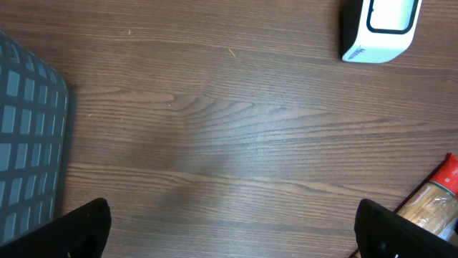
Find how much the white barcode scanner located at 379,21 is above or below the end effector axis, per the wrist camera.
A) up: 7 cm B) down: 7 cm
Answer:
A
How far left or right of the fingertips is the grey plastic basket located at 36,97?
A) right: 23 cm B) left: 23 cm
Answer:
B
Project the fingertip-to-white barcode scanner located at 379,21 vector onto the approach axis: how long is it?
A) 45 cm B) 31 cm C) 66 cm D) 21 cm
Answer:
B
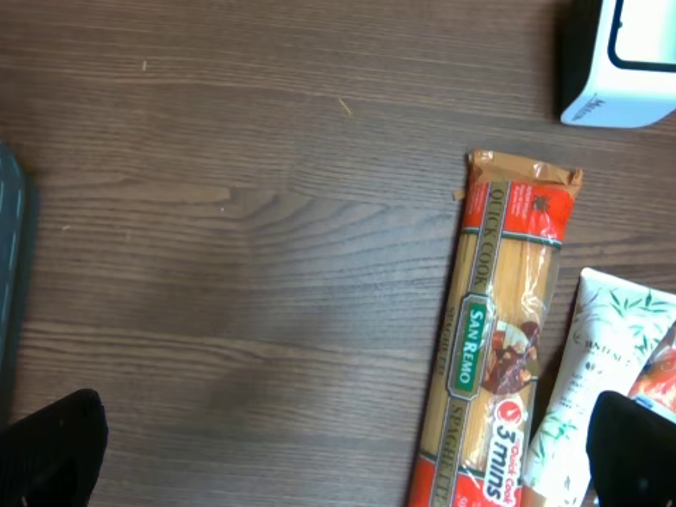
How far left or right of the fingertips is the orange noodle packet located at 523,190?
A) right: 14 cm B) left: 14 cm
Answer:
A
Project the fingertip-to-orange noodle packet located at 523,190 vector onto the approach axis: how long is it?
A) 27 cm B) 45 cm C) 17 cm D) 10 cm
Answer:
A
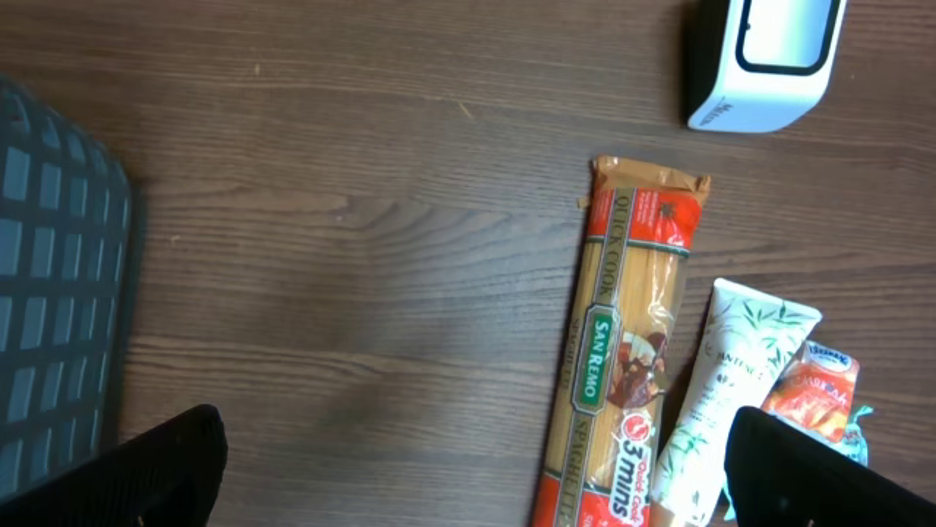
How far left or right of the fingertips is the white tube located at 758,327?
A) right: 22 cm B) left: 22 cm
Answer:
A
Project the fingertip-to-white tube located at 758,327 vector onto the approach axis: how long is it?
A) 11 cm B) 23 cm
Answer:
B
